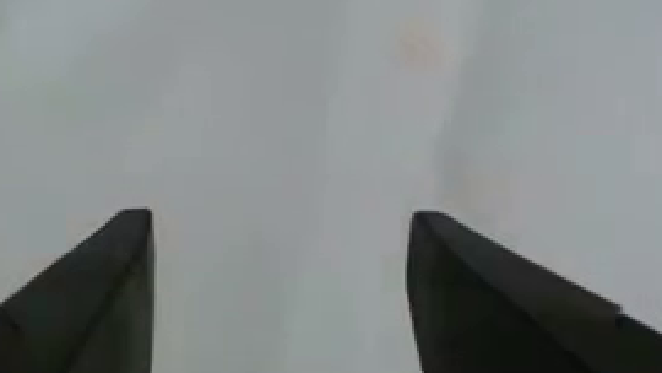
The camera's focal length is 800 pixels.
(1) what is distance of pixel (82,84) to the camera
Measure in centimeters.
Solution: 23.3 cm, roughly.
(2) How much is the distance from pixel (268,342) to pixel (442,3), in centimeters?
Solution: About 11.8 cm.
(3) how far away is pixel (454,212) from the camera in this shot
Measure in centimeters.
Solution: It's 24.2 cm away.
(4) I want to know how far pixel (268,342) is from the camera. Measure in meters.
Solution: Roughly 0.228 m from the viewpoint.
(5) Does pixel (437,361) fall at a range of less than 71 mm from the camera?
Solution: no
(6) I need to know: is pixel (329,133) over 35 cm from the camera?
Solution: no
